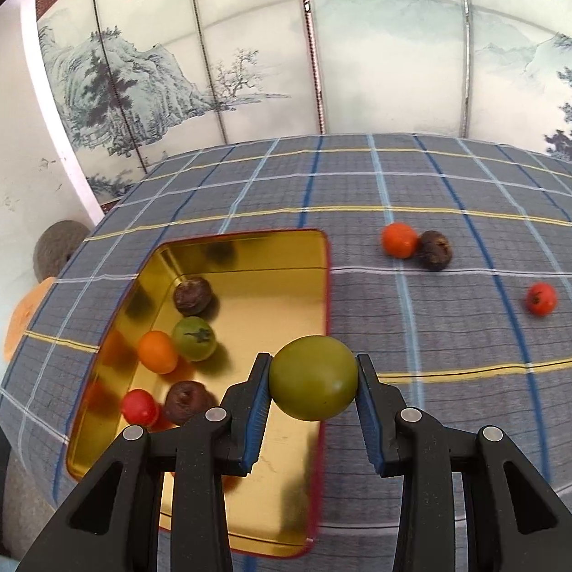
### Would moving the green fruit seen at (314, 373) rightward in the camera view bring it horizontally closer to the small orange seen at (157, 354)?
No.

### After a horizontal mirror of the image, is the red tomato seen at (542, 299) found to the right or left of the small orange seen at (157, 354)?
Left.

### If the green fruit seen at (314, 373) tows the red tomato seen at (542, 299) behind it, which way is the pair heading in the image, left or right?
Left.

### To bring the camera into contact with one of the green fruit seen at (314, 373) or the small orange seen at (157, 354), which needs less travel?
The green fruit.

